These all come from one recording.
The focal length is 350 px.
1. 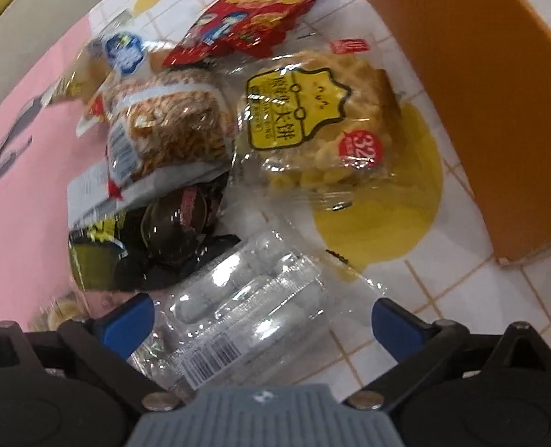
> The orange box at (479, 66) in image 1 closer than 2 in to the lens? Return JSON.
{"result": false}
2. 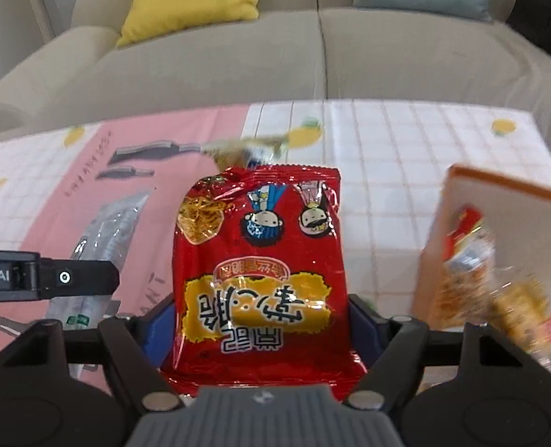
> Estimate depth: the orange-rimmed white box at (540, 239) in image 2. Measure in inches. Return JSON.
{"result_in": 9.6}
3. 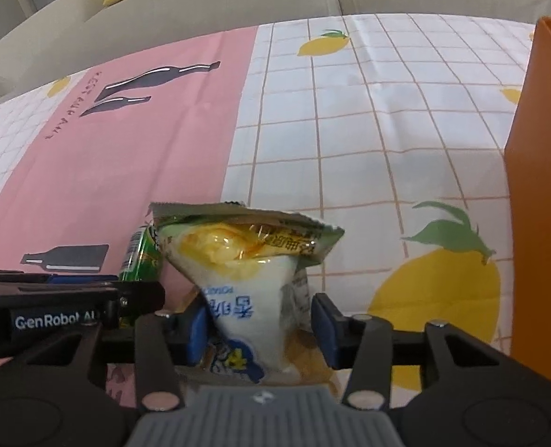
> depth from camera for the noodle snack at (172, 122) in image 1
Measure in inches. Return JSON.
{"result_in": 6.6}
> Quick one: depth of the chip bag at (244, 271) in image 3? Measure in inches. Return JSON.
{"result_in": 4.8}
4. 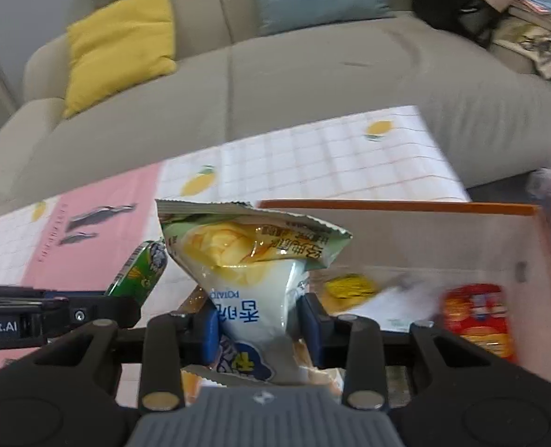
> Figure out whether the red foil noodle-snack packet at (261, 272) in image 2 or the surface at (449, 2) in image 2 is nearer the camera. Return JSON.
{"result": "red foil noodle-snack packet at (261, 272) in image 2"}
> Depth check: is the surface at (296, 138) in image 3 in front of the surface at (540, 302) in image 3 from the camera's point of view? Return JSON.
{"result": false}
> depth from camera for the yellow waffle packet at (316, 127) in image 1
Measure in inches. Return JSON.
{"result_in": 6.4}
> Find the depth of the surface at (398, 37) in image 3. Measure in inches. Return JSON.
{"result_in": 14.3}
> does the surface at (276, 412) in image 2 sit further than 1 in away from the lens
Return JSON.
{"result": true}
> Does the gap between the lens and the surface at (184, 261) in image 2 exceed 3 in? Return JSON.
{"result": true}
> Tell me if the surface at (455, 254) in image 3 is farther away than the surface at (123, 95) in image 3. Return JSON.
{"result": false}
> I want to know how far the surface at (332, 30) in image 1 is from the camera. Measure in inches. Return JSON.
{"result_in": 8.4}
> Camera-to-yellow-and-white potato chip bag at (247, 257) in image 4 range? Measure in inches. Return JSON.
{"result_in": 5.0}
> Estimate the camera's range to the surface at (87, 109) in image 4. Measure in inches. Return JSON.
{"result_in": 40.3}
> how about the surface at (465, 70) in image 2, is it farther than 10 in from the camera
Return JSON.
{"result": true}
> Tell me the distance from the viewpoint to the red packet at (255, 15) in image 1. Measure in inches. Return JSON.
{"result_in": 7.9}
